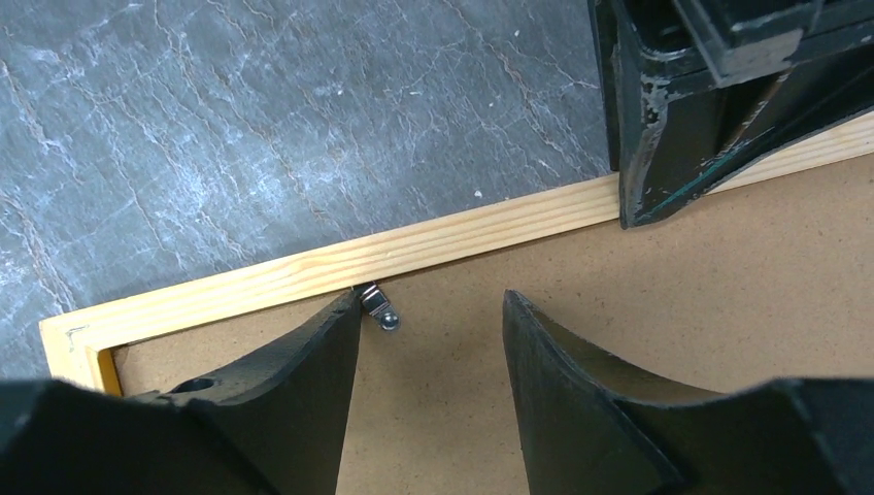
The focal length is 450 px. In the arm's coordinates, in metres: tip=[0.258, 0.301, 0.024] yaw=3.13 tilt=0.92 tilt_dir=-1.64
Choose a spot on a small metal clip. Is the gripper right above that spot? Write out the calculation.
Small metal clip: pixel (374, 301)
Going straight down, the gripper lands at: (429, 298)
Offset right in the picture ≈ -0.020 m
Offset up in the picture ≈ -0.001 m
Picture right, in the arm's axes = (cos(yaw), sin(yaw)) = (cos(3.13), sin(3.13)) = (-1.000, 0.012)
Picture up, in the arm's axes = (-sin(yaw), cos(yaw)) = (-0.012, -1.000)
Move = offset right * picture right + offset up * picture up = -0.020 * (-1.000, 0.012) + (-0.001) * (-0.012, -1.000) = (0.020, 0.001) m
New position = tip + move = (0.258, 0.301) + (0.020, 0.001) = (0.278, 0.302) m
Distance to move = sqrt(0.020^2 + 0.001^2) = 0.02002 m
Lined up (within 0.02 m)? 0.02002 >= 0.02, so no
